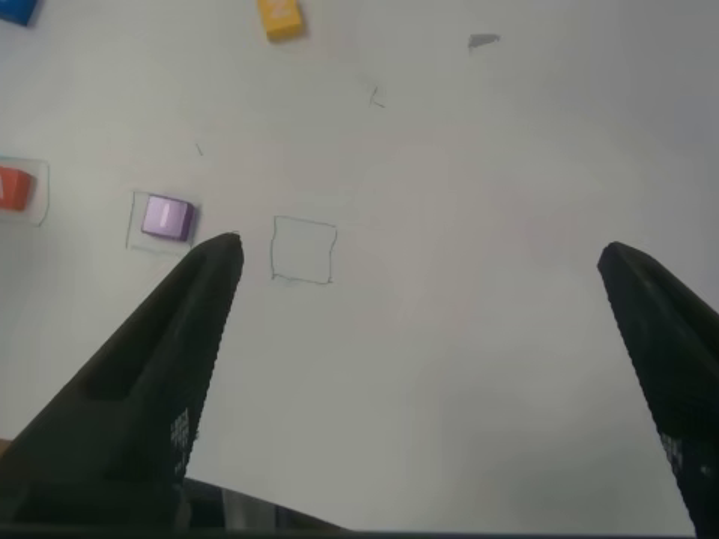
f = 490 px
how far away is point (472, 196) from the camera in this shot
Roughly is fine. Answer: 40 centimetres.
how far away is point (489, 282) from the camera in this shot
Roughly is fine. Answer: 39 centimetres.
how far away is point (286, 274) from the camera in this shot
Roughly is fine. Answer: 39 centimetres.
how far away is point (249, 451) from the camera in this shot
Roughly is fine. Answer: 37 centimetres.
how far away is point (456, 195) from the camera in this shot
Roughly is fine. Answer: 40 centimetres.
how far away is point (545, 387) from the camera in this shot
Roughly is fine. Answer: 39 centimetres.
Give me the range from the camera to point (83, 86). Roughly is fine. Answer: 39 centimetres.
